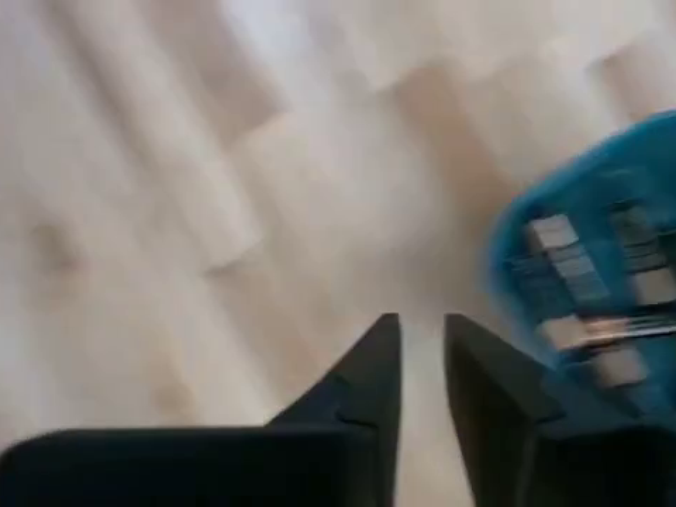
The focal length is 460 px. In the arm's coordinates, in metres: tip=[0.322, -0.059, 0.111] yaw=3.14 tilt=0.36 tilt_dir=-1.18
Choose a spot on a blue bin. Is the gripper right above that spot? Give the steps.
Blue bin: pixel (658, 296)
Spot straight below the gripper: (438, 287)
Error right in the image ≈ 0.102 m
Error up in the image ≈ -0.003 m
Image right, in the arm's axes = (cos(yaw), sin(yaw)) = (cos(3.14), sin(3.14)) = (-1.000, 0.002)
Image up, in the arm's axes = (-sin(yaw), cos(yaw)) = (-0.002, -1.000)
Move = error right × image right + error up × image up = 0.102 × (-1.000, 0.002) + (-0.003) × (-0.002, -1.000) = (-0.102, 0.003) m
Target = tip + move = (0.322, -0.059) + (-0.102, 0.003) = (0.220, -0.056) m
Distance to move = √((-0.102)² + 0.003²) = 0.102 m
Lined up (within 0.02 m)? 0.102 ≥ 0.02, so no
